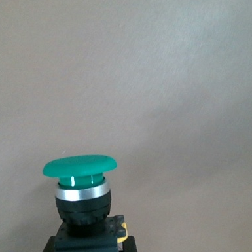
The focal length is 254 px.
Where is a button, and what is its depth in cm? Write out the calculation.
Position in the image: (79, 167)
Edges: (44, 174), (110, 170)
Span in the image = √((110 - 44)² + (174 - 170)²) = 66 px
Actual span ≈ 3.3 cm
Depth = focal length · actual span / span in the image = 254 · 3.3 / 66 = 12.7 cm
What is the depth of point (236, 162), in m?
0.245
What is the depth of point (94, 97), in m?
0.235
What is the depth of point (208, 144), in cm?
24.2
